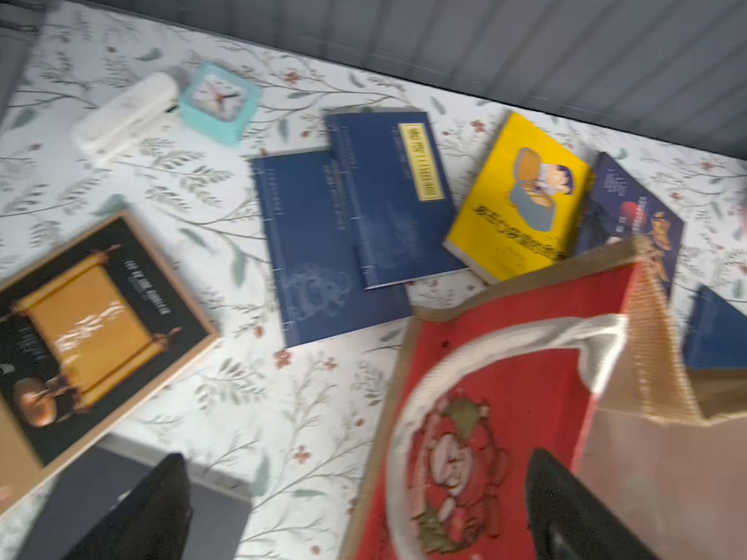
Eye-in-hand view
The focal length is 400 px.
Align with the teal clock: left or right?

Left.

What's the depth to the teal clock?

400 millimetres.

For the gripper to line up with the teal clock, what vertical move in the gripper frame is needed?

26 millimetres up.

